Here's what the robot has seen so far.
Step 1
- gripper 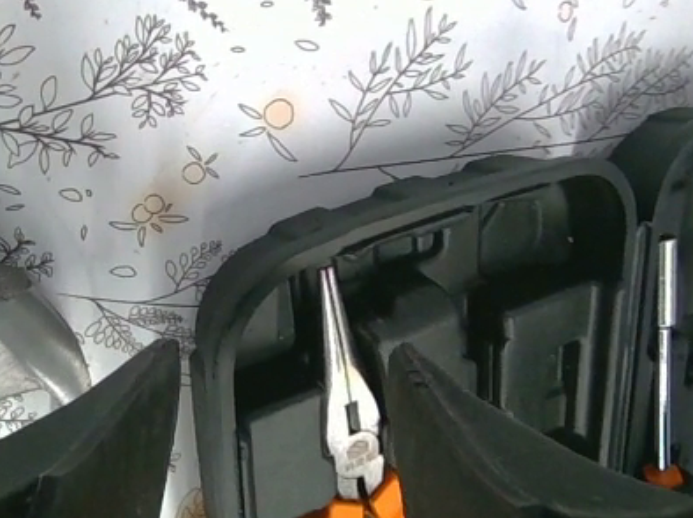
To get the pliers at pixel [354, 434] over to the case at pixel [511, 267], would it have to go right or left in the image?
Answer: Right.
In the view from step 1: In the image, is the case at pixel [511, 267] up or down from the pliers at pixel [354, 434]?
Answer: Up.
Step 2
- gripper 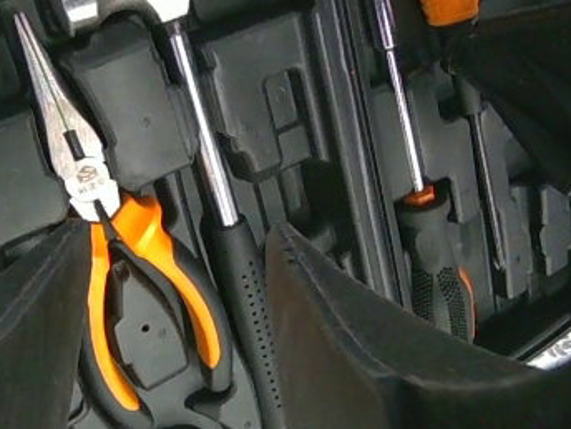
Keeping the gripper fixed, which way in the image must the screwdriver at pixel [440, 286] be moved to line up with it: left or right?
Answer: Left.
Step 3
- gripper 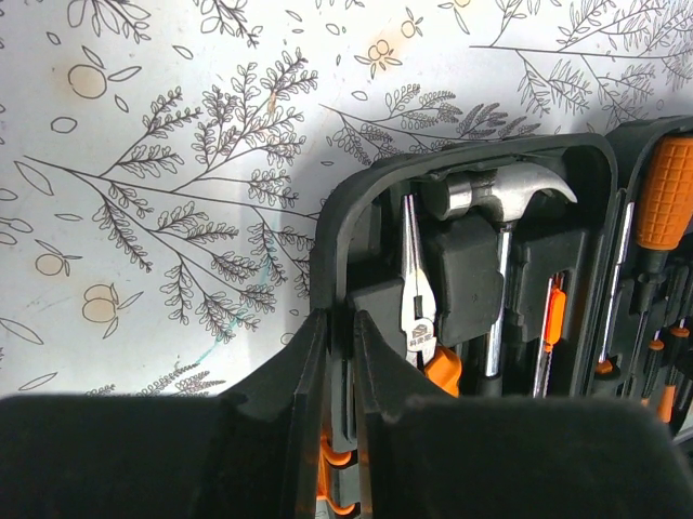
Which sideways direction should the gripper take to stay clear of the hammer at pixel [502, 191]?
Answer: Left.
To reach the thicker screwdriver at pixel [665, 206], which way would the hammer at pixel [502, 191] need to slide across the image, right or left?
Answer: Right.
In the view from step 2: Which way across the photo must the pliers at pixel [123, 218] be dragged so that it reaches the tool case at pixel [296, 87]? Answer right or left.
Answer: Right.
